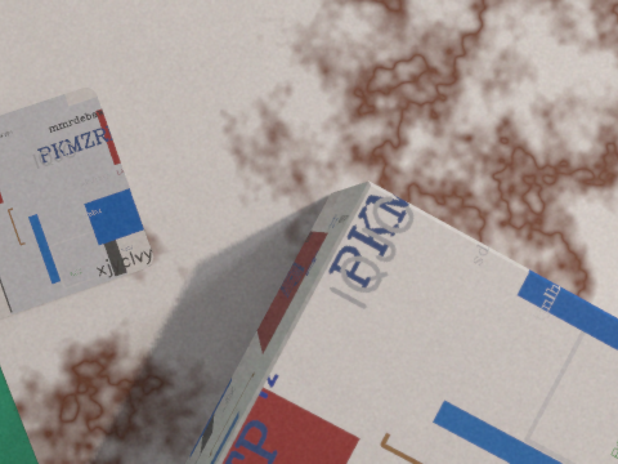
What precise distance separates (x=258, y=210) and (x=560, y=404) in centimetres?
9.6

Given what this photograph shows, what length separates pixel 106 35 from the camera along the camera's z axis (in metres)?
0.208

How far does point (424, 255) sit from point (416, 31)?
0.291ft

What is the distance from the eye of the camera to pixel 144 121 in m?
0.209

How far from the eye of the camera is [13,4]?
0.205 metres

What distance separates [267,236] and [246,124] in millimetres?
33

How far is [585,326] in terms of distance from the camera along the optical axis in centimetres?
15.9

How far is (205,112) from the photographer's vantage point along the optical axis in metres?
0.211

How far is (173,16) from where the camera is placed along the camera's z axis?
0.210 m

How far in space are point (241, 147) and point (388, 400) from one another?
3.54 inches

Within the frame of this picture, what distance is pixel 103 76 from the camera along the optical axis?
0.208 meters

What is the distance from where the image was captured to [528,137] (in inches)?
8.69

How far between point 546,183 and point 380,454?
106 mm

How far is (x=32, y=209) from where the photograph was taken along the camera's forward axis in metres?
0.205

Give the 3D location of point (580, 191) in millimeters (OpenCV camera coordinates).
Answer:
(80, -12, 222)

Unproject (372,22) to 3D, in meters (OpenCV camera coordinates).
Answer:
(0.018, -0.061, 0.216)

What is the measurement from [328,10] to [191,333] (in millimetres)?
101

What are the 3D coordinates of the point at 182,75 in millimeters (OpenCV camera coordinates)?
(-36, -45, 210)
